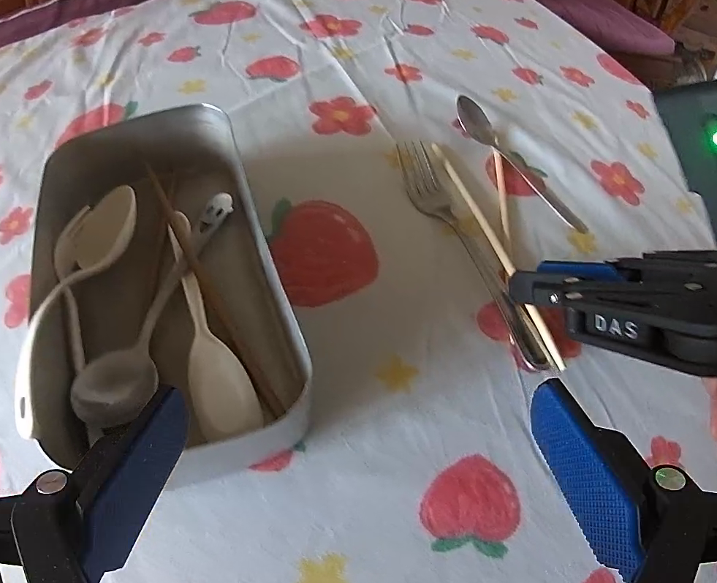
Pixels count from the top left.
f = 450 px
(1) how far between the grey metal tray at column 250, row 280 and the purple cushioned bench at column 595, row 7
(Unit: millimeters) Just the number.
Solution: 1164
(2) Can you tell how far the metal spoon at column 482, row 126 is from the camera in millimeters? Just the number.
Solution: 329
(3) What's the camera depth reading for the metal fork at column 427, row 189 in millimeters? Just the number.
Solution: 304
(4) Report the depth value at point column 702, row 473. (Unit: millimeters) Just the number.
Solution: 202
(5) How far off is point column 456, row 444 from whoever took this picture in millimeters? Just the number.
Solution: 211
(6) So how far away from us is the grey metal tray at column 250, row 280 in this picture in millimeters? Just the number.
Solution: 252
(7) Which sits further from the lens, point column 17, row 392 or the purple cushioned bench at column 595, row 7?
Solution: purple cushioned bench at column 595, row 7
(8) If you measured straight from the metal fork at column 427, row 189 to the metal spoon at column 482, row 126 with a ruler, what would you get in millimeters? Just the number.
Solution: 82
